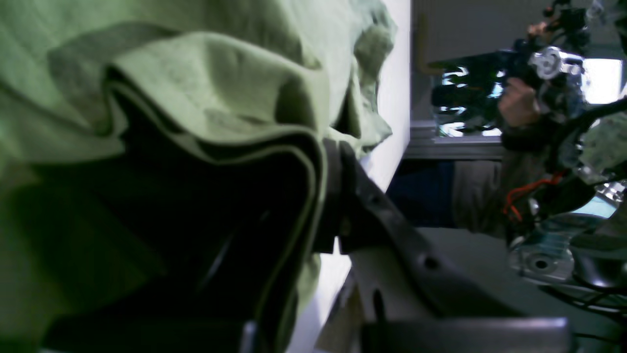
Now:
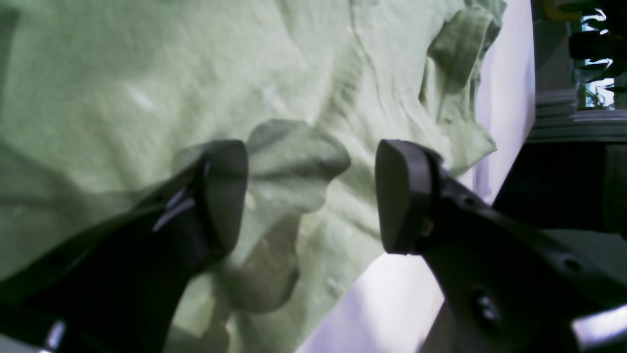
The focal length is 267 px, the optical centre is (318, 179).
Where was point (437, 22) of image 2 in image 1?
[354, 32]
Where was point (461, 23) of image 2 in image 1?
[370, 37]
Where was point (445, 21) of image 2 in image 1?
[359, 33]
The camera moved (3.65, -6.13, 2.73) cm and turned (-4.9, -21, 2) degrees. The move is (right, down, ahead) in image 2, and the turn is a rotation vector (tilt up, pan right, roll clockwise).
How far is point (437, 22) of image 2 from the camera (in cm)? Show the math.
In image 1: (354, 32)
Lens distortion: small
Without the rotation = (354, 32) rotated by (4.9, 21, -2) degrees = (463, -25)
Parallax in y = -25 − 22 = -47 px
Pixels from centre = -25 − 179 = -204 px
Depth = (focal length × move down − pixels from centre × move ahead) / parallax = (267 × (-6.13) − (-204) × 2.73) / (-47) = (-1636.71 − (-556.92)) / (-47) = -1079.79 / (-47) = 23.0 cm
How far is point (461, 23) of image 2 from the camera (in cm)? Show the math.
In image 1: (370, 37)
Lens distortion: small
Without the rotation = (370, 37) rotated by (4.9, 21, -2) degrees = (485, -24)
Parallax in y = -24 − 23 = -47 px
Pixels from centre = -24 − 179 = -203 px
Depth = (focal length × move down − pixels from centre × move ahead) / parallax = (267 × (-6.13) − (-203) × 2.73) / (-47) = (-1636.71 − (-554.19)) / (-47) = -1082.52 / (-47) = 23.0 cm
